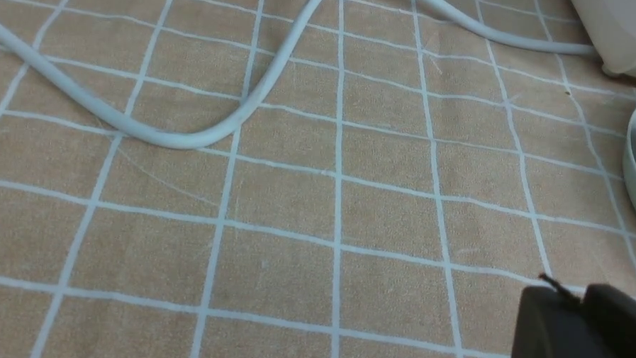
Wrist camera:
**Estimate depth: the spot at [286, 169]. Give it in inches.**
10.7in.

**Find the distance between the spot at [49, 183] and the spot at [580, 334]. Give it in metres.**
0.190m.

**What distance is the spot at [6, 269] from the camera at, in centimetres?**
20.3cm.

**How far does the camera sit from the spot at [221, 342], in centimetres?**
21.0cm.

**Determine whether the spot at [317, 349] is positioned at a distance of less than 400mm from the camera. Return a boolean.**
True

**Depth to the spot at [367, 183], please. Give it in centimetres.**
28.2cm.

